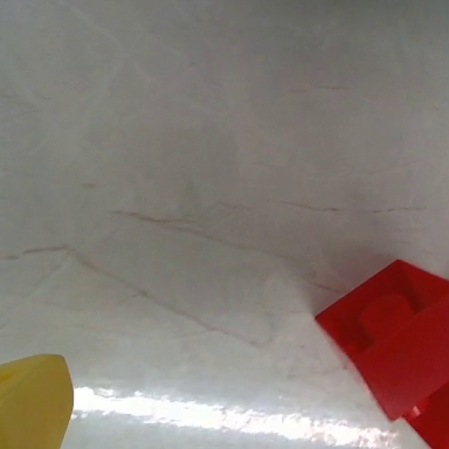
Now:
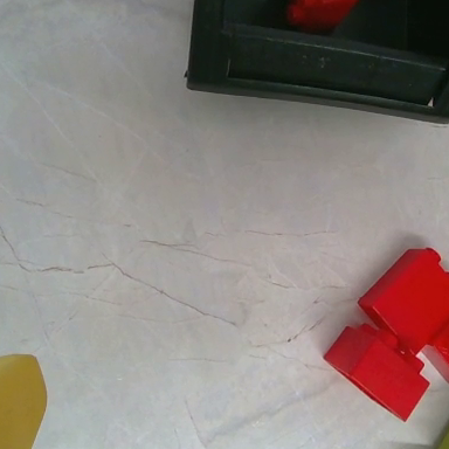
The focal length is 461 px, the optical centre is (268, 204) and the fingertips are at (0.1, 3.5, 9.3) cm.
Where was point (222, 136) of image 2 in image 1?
[252, 41]
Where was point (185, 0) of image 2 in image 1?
out of view
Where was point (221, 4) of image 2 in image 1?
out of view
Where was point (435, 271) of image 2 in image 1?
out of view
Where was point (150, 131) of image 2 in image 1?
[129, 26]
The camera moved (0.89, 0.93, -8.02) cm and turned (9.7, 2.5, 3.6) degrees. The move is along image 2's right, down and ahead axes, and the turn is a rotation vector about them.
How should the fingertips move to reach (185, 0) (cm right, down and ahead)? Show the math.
Same point in image 1: out of view, so can't triangulate
Estimated depth ≈ 21.2 cm
Right of the camera = (x - centre x) · depth / focal length = (185 - 268) · 21.2 / 461 = -3.8 cm
Down from the camera = (y - centre y) · depth / focal length = (0 - 204) · 21.2 / 461 = -9.4 cm
Offset = (right, down, depth) - fingertips = (-3.8, -9.4, 21.2) - (0.1, 3.5, 9.3) = (-3.9, -12.9, 11.9) cm
Between the fingers? no
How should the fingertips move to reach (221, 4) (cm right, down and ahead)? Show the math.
Same point in image 1: out of view, so can't triangulate
Estimated depth ≈ 15.7 cm
Right of the camera = (x - centre x) · depth / focal length = (221 - 268) · 15.7 / 461 = -1.6 cm
Down from the camera = (y - centre y) · depth / focal length = (4 - 204) · 15.7 / 461 = -6.8 cm
Offset = (right, down, depth) - fingertips = (-1.6, -6.8, 15.7) - (0.1, 3.5, 9.3) = (-1.7, -10.3, 6.4) cm
Between the fingers? no
